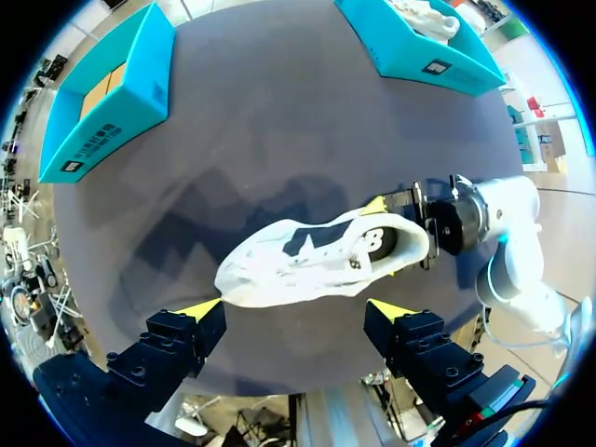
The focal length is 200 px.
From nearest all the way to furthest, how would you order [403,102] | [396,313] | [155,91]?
[396,313]
[155,91]
[403,102]

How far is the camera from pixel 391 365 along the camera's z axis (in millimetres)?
67

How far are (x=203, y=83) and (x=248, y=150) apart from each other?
0.173m

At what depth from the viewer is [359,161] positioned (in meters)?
0.293

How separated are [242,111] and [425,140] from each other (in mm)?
337

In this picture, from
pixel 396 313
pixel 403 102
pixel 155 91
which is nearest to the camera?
pixel 396 313

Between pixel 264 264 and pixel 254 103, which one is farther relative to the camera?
pixel 254 103

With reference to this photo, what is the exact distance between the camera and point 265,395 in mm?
348

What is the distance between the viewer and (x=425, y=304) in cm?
33.7

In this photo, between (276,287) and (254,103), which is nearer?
(276,287)

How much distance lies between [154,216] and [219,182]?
142 mm

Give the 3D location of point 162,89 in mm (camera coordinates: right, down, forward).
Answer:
(-240, -248, 225)

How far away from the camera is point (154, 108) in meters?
0.213

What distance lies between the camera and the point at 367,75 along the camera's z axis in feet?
0.890

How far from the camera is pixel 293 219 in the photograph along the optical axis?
11.76 inches

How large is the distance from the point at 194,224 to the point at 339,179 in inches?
9.59

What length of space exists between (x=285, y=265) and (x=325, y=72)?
33.0 centimetres

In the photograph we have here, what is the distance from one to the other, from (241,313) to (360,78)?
0.479m

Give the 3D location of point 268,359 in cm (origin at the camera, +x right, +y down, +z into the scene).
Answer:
(-5.6, 26.6, 33.1)

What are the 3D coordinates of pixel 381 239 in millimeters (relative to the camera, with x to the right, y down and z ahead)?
(124, 17, 268)

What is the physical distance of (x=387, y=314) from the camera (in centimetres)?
8.4

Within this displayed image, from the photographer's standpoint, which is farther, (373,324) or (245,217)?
(245,217)

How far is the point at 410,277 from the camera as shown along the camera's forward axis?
0.325 metres
